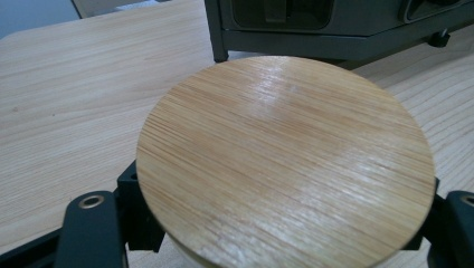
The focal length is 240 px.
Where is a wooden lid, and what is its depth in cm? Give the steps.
Position in the image: (285, 162)
Edge pixels: (136, 162), (433, 162)
Size in the image = 433 − 136 = 297 px
True size ≈ 6.5 cm
Depth = focal length × true size / size in the image = 240 × 6.5 / 297 = 5.3 cm
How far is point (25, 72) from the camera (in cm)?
26.8
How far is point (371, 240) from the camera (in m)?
0.04
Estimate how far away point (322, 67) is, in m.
0.07
